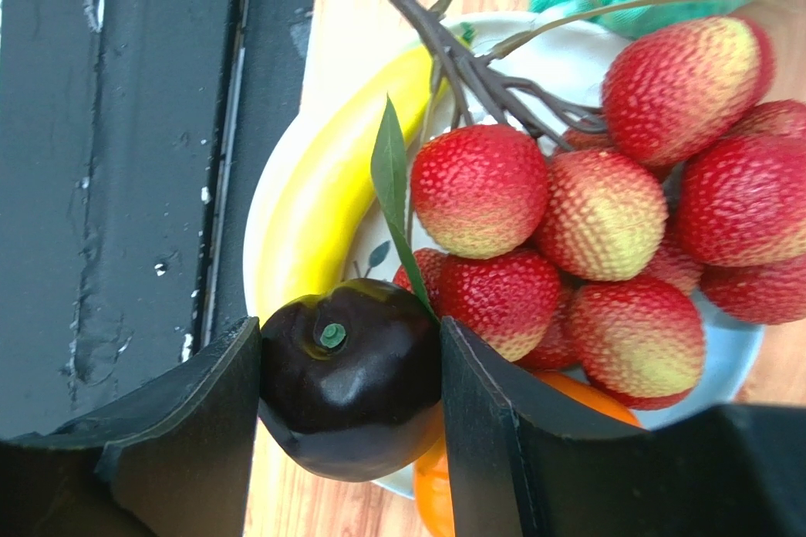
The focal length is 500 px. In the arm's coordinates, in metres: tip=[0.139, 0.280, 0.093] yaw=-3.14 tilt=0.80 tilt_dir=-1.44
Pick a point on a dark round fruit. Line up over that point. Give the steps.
Dark round fruit: at (352, 376)
Spot straight below the gripper: (345, 333)
Gap right in the image ≈ 0.005 m
Gap up in the image ≈ -0.007 m
Image right, in the arm's axes = (cos(yaw), sin(yaw)) = (cos(-3.14), sin(-3.14)) = (-1.000, -0.002)
Image up, in the arm's axes = (-sin(yaw), cos(yaw)) = (0.002, -1.000)
Move = gap right × image right + gap up × image up = 0.005 × (-1.000, -0.002) + (-0.007) × (0.002, -1.000) = (-0.005, 0.007) m
Target = tip + move = (0.139, 0.280) + (-0.005, 0.007) = (0.134, 0.287) m
Distance to move = √((-0.005)² + 0.007²) = 0.009 m
Lined up to begin with (within 0.02 m)? 0.009 < 0.02, so yes
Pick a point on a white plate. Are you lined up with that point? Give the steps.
White plate: at (717, 359)
Spot straight below the gripper: (345, 333)
Gap right in the image ≈ 0.140 m
Gap up in the image ≈ -0.021 m
Image right, in the arm's axes = (cos(yaw), sin(yaw)) = (cos(-3.14), sin(-3.14)) = (-1.000, -0.002)
Image up, in the arm's axes = (-sin(yaw), cos(yaw)) = (0.002, -1.000)
Move = gap right × image right + gap up × image up = 0.140 × (-1.000, -0.002) + (-0.021) × (0.002, -1.000) = (-0.140, 0.021) m
Target = tip + move = (0.139, 0.280) + (-0.140, 0.021) = (-0.001, 0.301) m
Distance to move = √((-0.140)² + 0.021²) = 0.142 m
Lined up (within 0.02 m)? 0.142 ≥ 0.02, so no
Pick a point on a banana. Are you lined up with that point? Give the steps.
Banana: at (323, 185)
Spot straight below the gripper: (345, 333)
Gap right in the image ≈ -0.014 m
Gap up in the image ≈ 0.048 m
Image right, in the arm's axes = (cos(yaw), sin(yaw)) = (cos(-3.14), sin(-3.14)) = (-1.000, -0.002)
Image up, in the arm's axes = (-sin(yaw), cos(yaw)) = (0.002, -1.000)
Move = gap right × image right + gap up × image up = -0.014 × (-1.000, -0.002) + 0.048 × (0.002, -1.000) = (0.014, -0.048) m
Target = tip + move = (0.139, 0.280) + (0.014, -0.048) = (0.153, 0.232) m
Distance to move = √(0.014² + (-0.048)²) = 0.050 m
Lined up (within 0.02 m)? 0.050 ≥ 0.02, so no
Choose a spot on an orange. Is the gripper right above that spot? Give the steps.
Orange: at (433, 492)
Spot straight below the gripper: (345, 333)
Gap right in the image ≈ 0.028 m
Gap up in the image ≈ -0.062 m
Image right, in the arm's axes = (cos(yaw), sin(yaw)) = (cos(-3.14), sin(-3.14)) = (-1.000, -0.002)
Image up, in the arm's axes = (-sin(yaw), cos(yaw)) = (0.002, -1.000)
Move = gap right × image right + gap up × image up = 0.028 × (-1.000, -0.002) + (-0.062) × (0.002, -1.000) = (-0.028, 0.062) m
Target = tip + move = (0.139, 0.280) + (-0.028, 0.062) = (0.111, 0.342) m
Distance to move = √((-0.028)² + 0.062²) = 0.068 m
Lined up (within 0.02 m)? 0.068 ≥ 0.02, so no
